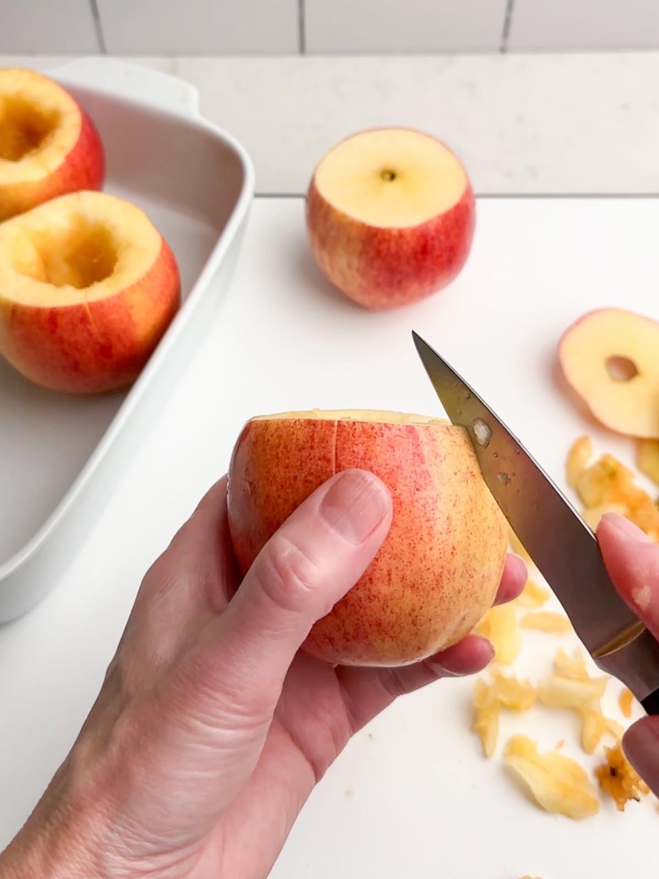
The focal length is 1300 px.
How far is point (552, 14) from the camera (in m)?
0.821
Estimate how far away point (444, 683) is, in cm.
55.0
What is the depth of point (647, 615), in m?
0.432
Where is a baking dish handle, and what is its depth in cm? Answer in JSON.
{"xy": [130, 83], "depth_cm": 70.7}
